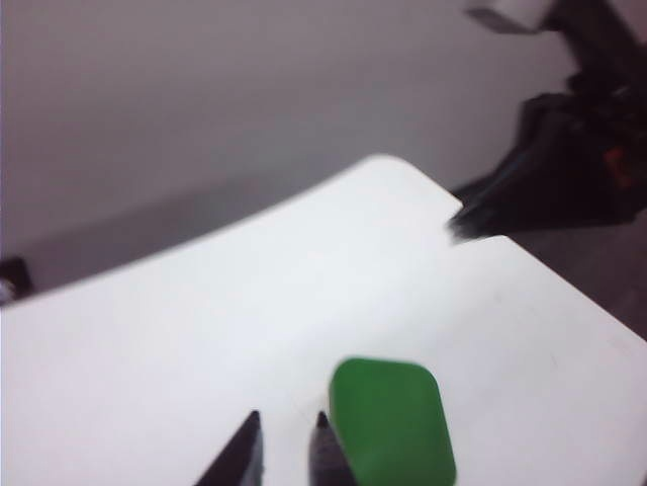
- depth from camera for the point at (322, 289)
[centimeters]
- Approximately 48.1 centimeters.
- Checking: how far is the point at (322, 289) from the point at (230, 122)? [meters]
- Approximately 0.512 meters.
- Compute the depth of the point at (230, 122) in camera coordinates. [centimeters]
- Approximately 87.1 centimeters.
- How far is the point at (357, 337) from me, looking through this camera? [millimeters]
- Approximately 446 millimeters.
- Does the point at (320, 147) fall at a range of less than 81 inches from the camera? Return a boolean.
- True
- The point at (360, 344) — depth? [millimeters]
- Approximately 440 millimeters.
